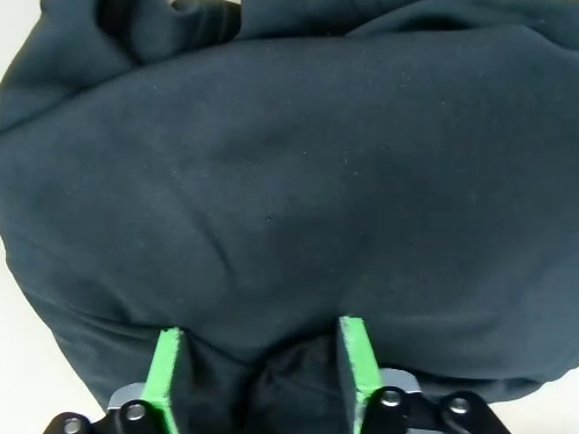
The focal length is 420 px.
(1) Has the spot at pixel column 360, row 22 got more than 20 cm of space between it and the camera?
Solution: no
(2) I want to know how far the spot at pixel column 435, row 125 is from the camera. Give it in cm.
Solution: 10.3 cm
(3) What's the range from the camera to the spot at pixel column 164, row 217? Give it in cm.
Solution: 11.4 cm
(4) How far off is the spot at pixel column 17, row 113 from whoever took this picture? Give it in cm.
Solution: 11.1 cm
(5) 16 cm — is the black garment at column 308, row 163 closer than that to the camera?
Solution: yes
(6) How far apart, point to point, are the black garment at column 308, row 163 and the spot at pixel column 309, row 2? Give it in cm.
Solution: 4.8 cm
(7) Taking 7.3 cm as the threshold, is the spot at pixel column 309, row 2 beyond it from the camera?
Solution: yes
